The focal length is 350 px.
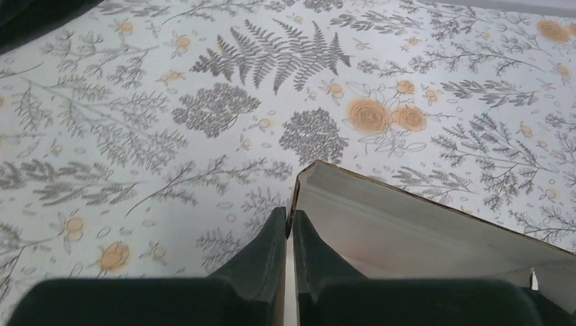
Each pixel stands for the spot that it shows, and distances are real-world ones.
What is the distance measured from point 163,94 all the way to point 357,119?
177 millimetres

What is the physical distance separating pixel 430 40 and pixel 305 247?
36.1cm

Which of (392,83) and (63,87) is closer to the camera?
(63,87)

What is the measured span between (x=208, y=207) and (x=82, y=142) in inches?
4.60

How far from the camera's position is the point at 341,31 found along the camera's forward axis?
1.230 ft

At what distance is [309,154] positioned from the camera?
295mm

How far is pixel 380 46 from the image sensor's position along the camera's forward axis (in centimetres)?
36.9

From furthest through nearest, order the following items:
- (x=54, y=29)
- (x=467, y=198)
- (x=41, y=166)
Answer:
(x=54, y=29) → (x=467, y=198) → (x=41, y=166)

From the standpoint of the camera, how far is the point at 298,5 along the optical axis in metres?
0.387

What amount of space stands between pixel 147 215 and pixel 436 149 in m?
0.252

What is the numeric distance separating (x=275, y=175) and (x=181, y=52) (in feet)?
0.517

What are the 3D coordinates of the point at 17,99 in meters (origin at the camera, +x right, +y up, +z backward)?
(-0.226, 0.053, -0.292)

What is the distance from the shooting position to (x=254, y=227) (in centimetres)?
25.9

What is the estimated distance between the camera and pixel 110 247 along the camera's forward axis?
241 mm

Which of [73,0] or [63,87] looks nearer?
[63,87]

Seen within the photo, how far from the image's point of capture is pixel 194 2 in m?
0.372

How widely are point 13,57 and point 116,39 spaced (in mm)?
87

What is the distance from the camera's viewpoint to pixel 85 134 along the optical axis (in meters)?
0.282

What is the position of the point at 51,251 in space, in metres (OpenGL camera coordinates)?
(-0.162, -0.061, -0.236)

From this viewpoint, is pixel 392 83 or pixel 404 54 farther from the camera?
pixel 404 54

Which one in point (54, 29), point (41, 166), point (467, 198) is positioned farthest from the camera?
point (54, 29)

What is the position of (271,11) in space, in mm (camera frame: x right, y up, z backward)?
(-17, 164, -378)

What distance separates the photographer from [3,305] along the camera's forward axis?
0.715 feet
